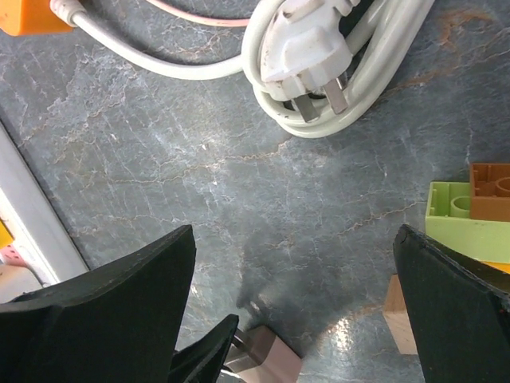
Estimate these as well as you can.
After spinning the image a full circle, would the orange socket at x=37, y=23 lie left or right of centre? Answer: left
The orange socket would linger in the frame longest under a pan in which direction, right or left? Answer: left
